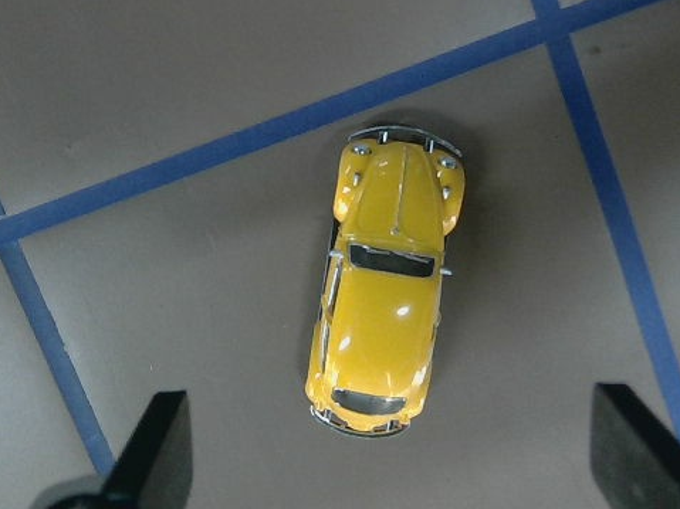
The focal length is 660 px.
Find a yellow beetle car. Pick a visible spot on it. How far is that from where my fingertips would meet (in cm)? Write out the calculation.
Where the fingertips would meet: at (385, 406), depth ~ 16.0 cm
Yellow beetle car: at (402, 182), depth ~ 22.3 cm
Forward = object depth - fingertip depth = 22.3 - 16.0 = 6.3 cm
Right of the fingertips ~ 1.0 cm
Down from the fingertips ~ -5.3 cm
Distance = sqrt(forward**2 + right**2 + down**2) = sqrt(6.3**2 + 1.0**2 + (-5.3)**2) = 8.3 cm
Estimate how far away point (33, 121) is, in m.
0.247
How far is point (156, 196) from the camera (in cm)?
24.9
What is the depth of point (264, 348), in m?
0.255
